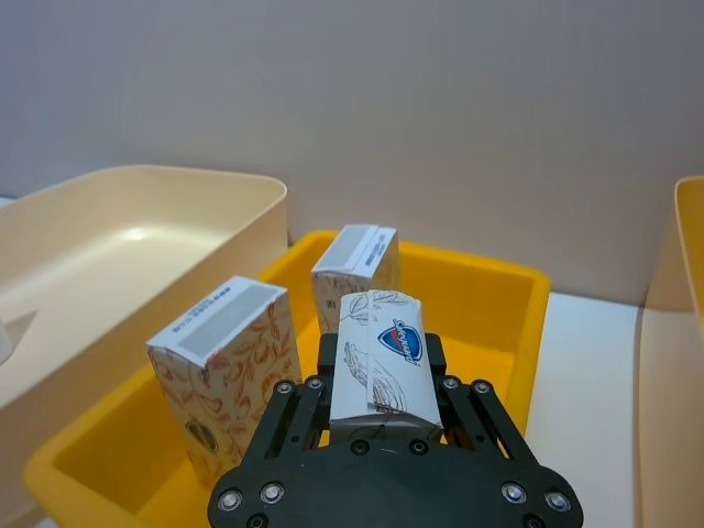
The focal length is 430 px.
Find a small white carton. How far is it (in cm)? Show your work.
Location: (382, 382)
Endpoints: (336, 366), (428, 363)
Span in the image = √((428 − 336)² + (366 − 363)²) = 92 px
Actual span ≈ 3.2 cm
Depth = focal length × actual span ÷ span in the image = 430 × 3.2 ÷ 92 = 15.0 cm
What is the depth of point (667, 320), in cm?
23.2
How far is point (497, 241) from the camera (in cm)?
39.2
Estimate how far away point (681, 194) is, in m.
0.295
